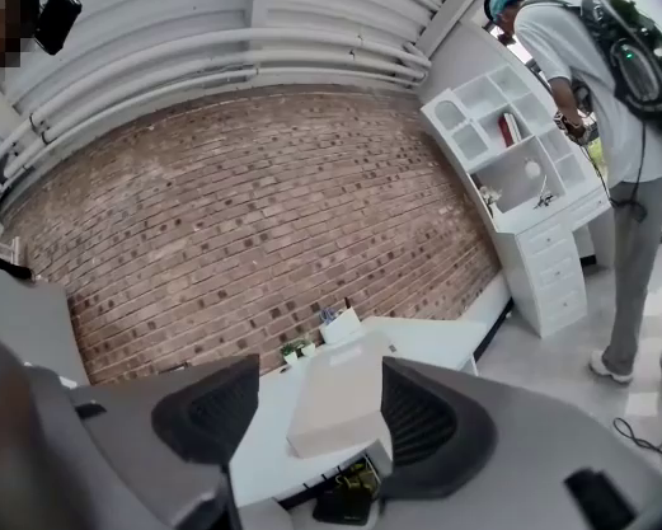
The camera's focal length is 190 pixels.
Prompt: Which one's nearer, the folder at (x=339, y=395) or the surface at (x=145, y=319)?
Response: The folder at (x=339, y=395).

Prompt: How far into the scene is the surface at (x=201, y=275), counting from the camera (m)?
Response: 0.777 meters.

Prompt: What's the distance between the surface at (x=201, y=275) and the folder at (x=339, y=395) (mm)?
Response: 787 millimeters.

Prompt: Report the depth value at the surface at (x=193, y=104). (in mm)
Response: 928 millimeters.

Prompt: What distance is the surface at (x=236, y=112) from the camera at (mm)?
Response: 1021 millimeters.

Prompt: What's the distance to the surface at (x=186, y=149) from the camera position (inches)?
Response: 33.8 inches.

